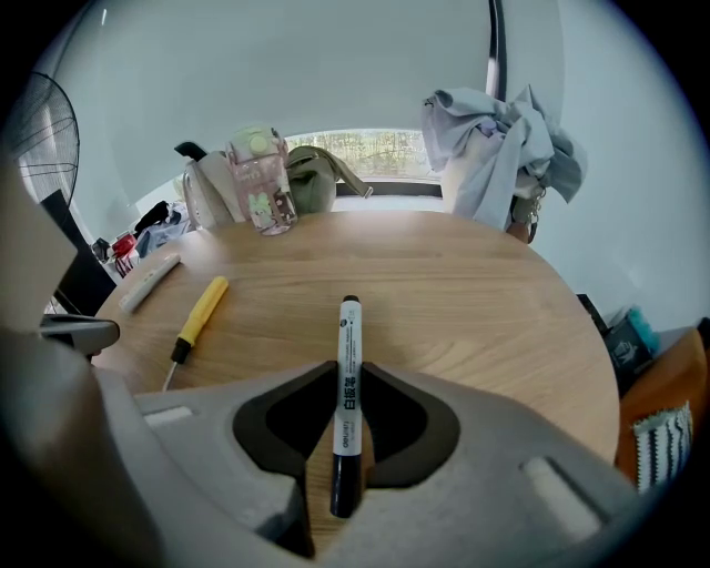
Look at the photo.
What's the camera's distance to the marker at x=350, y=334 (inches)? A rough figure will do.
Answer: 5
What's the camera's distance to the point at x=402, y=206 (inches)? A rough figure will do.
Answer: 21
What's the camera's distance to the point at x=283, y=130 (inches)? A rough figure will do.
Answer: 16
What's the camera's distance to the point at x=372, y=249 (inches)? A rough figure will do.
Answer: 9
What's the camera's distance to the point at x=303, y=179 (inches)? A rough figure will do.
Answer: 12
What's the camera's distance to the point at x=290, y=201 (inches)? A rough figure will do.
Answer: 11
